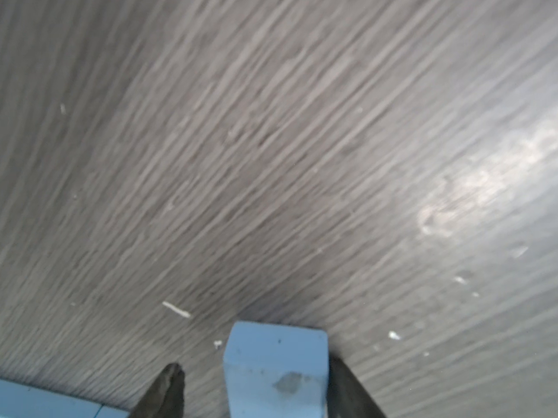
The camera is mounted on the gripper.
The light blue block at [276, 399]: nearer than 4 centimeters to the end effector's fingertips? Yes.
